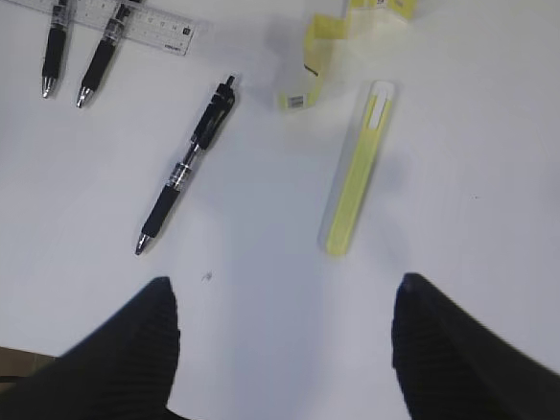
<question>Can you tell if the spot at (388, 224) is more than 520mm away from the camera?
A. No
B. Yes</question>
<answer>A</answer>
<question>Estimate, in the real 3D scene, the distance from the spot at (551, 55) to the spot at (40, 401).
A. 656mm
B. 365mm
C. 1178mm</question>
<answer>B</answer>
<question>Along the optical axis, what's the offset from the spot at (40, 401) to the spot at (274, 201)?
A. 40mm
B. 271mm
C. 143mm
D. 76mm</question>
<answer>B</answer>
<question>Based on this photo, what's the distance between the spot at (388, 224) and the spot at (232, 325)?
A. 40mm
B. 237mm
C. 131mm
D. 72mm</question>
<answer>C</answer>
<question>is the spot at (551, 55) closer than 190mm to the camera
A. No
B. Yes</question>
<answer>A</answer>
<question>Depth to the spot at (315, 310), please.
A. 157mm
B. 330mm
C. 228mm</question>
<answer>B</answer>
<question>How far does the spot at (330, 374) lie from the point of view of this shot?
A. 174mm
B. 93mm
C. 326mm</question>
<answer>C</answer>
